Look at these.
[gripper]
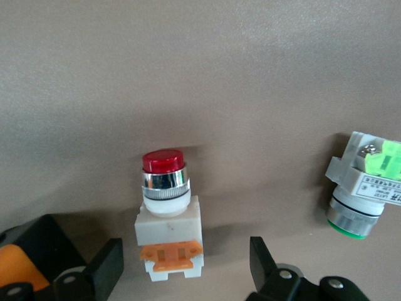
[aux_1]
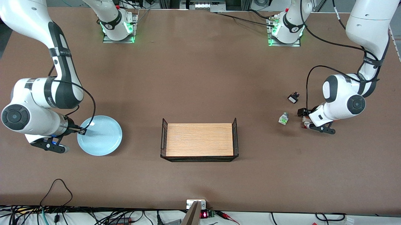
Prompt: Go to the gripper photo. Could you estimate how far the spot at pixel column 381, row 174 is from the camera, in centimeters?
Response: 13.5 cm

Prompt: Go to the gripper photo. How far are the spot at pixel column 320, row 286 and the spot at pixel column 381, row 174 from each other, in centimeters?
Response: 7.6 cm

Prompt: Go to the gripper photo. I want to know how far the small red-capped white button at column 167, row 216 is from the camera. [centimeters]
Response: 13.7 cm

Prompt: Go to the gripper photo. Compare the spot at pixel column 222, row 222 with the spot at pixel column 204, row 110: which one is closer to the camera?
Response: The spot at pixel column 204, row 110

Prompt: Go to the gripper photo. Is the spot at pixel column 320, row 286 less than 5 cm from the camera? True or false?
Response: False

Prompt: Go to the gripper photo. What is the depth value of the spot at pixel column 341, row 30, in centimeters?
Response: 13.9 cm

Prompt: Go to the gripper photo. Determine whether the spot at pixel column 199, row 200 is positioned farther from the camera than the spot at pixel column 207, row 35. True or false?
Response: True

